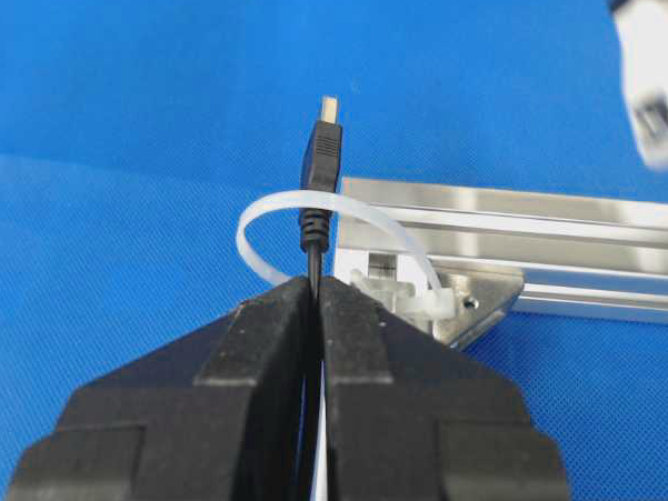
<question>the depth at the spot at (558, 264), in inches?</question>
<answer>The camera is separated from the spot at (558, 264) by 8.1 inches.</answer>
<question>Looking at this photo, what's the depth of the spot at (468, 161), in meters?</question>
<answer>The distance between the lens and the spot at (468, 161) is 0.257 meters.</answer>
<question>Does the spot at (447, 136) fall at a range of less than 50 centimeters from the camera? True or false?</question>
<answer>true</answer>
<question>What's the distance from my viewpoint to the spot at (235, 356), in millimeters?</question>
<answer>The spot at (235, 356) has a depth from the camera of 95 millimeters.</answer>
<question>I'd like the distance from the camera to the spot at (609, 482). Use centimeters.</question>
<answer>The estimated depth of the spot at (609, 482) from the camera is 20.1 centimeters.</answer>
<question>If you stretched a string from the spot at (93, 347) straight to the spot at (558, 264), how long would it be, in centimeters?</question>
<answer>The segment joining the spot at (93, 347) and the spot at (558, 264) has a length of 14.0 centimeters.</answer>
